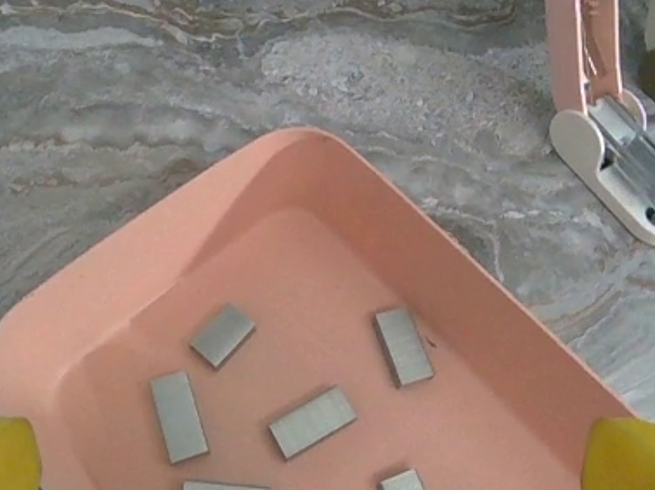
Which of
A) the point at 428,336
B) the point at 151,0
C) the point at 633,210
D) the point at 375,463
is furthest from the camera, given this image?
the point at 151,0

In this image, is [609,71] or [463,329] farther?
[609,71]

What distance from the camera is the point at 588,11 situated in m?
0.248

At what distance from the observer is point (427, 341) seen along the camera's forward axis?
24.2cm

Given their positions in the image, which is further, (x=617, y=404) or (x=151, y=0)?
(x=151, y=0)

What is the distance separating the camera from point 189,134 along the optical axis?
27.1cm

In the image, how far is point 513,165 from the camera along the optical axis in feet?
0.922

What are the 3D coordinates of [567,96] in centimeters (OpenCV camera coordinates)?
(9.4, -5.9, 26.7)

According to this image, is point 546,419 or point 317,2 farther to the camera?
point 317,2

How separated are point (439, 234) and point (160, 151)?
119 mm

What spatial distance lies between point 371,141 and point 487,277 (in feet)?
0.306

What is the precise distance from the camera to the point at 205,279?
9.52 inches

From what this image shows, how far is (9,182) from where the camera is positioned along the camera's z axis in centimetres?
25.3

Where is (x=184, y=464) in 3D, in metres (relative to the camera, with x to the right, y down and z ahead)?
(-0.045, 0.068, 0.214)

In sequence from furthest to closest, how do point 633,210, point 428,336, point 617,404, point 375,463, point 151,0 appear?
point 151,0
point 633,210
point 428,336
point 375,463
point 617,404

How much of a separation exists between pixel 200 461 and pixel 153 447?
15 mm

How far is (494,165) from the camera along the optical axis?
0.280 metres

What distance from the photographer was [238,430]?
22.1cm

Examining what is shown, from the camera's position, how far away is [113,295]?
219mm

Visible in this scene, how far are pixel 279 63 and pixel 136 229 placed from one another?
0.397ft

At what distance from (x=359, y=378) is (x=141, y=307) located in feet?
0.257

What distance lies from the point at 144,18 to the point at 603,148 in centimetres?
20.1

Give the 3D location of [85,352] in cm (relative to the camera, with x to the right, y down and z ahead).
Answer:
(-8.0, 3.5, 22.5)
